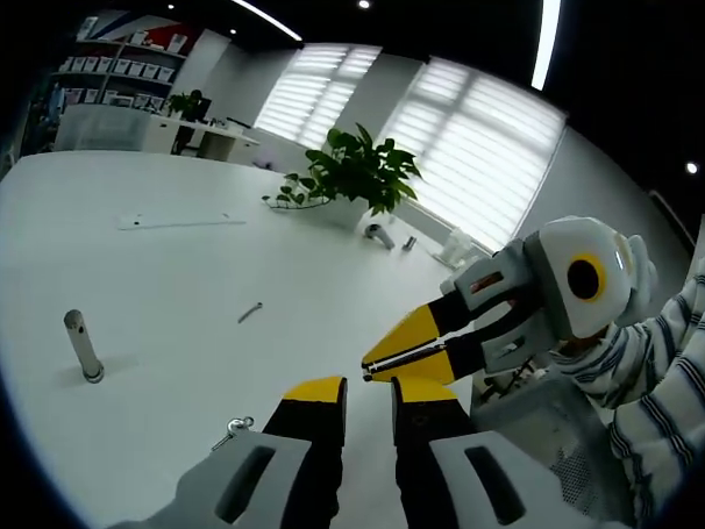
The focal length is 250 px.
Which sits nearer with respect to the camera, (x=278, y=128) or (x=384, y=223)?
(x=384, y=223)

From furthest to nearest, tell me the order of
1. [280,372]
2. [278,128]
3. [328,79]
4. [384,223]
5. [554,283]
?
[278,128], [328,79], [384,223], [280,372], [554,283]

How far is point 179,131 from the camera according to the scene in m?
2.411

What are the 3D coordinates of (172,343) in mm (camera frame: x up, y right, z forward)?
(-77, -181, 188)

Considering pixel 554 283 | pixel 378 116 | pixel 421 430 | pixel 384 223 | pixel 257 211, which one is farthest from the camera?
pixel 378 116

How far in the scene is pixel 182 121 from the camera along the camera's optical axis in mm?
1938

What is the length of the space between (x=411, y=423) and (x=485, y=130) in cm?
265.6

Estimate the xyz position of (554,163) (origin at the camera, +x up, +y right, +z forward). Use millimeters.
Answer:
(1003, 1929, 1628)

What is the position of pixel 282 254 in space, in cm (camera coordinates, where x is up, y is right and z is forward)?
(2.1, -13.8, 46.9)

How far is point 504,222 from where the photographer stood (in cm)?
197.5

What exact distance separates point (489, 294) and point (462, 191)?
2.323 meters

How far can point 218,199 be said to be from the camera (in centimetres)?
54.9

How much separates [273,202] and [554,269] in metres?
0.751

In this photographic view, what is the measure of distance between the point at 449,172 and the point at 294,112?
239.4 cm

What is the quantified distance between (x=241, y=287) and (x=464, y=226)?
2.228 meters

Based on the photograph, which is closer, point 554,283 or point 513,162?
point 554,283

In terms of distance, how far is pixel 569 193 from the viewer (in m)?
1.579

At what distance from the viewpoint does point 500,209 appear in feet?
6.479

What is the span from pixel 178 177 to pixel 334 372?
2.216 feet

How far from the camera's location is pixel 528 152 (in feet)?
5.760

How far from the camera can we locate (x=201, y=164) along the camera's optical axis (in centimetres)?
76.0

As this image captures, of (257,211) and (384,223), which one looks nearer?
(257,211)

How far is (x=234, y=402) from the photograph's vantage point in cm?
17.6
